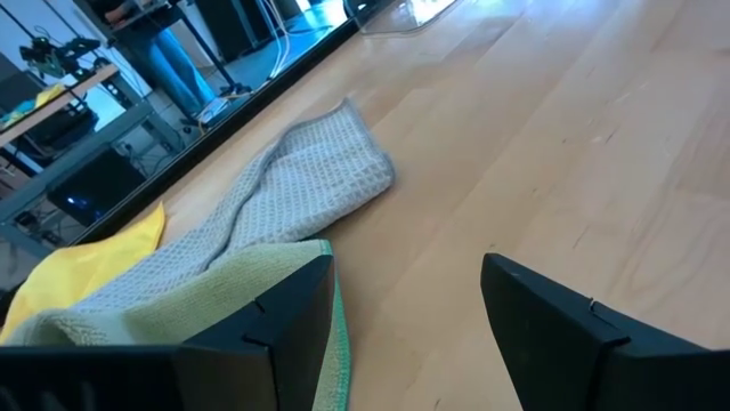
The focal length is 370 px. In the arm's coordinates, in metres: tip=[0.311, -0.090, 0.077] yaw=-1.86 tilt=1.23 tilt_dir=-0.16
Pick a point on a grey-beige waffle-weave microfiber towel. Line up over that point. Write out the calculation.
Grey-beige waffle-weave microfiber towel: pixel (323, 170)
Where the gripper would land: (460, 394)
Offset right in the image ≈ -0.085 m
Offset up in the image ≈ 0.208 m
Image right, in the arm's axes = (cos(yaw), sin(yaw)) = (cos(-1.86), sin(-1.86)) = (-0.285, -0.958)
Image up, in the arm's axes = (-sin(yaw), cos(yaw)) = (0.958, -0.285)
Move = offset right × image right + offset up × image up = -0.085 × (-0.285, -0.958) + 0.208 × (0.958, -0.285) = (0.223, 0.022) m
New position = tip + move = (0.311, -0.090) + (0.223, 0.022) = (0.534, -0.068) m
Length of the move = √(0.223² + 0.022²) = 0.224 m
Lined up already (within 0.02 m)? 0.224 ≥ 0.02, so no
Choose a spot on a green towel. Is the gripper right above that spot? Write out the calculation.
Green towel: pixel (161, 321)
Where the gripper would land: (460, 394)
Offset right in the image ≈ -0.178 m
Offset up in the image ≈ 0.062 m
Image right, in the arm's axes = (cos(yaw), sin(yaw)) = (cos(-1.86), sin(-1.86)) = (-0.285, -0.958)
Image up, in the arm's axes = (-sin(yaw), cos(yaw)) = (0.958, -0.285)
Move = offset right × image right + offset up × image up = -0.178 × (-0.285, -0.958) + 0.062 × (0.958, -0.285) = (0.110, 0.153) m
New position = tip + move = (0.311, -0.090) + (0.110, 0.153) = (0.421, 0.063) m
Length of the move = √(0.110² + 0.153²) = 0.188 m
Lined up (within 0.02 m)? 0.188 ≥ 0.02, so no
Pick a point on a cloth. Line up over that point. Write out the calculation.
Cloth: pixel (80, 267)
Where the gripper would land: (460, 394)
Offset right in the image ≈ -0.372 m
Offset up in the image ≈ 0.184 m
Image right, in the arm's axes = (cos(yaw), sin(yaw)) = (cos(-1.86), sin(-1.86)) = (-0.285, -0.958)
Image up, in the arm's axes = (-sin(yaw), cos(yaw)) = (0.958, -0.285)
Move = offset right × image right + offset up × image up = -0.372 × (-0.285, -0.958) + 0.184 × (0.958, -0.285) = (0.282, 0.304) m
New position = tip + move = (0.311, -0.090) + (0.282, 0.304) = (0.593, 0.214) m
Length of the move = √(0.282² + 0.304²) = 0.415 m
Lined up already (within 0.02 m)? 0.415 ≥ 0.02, so no
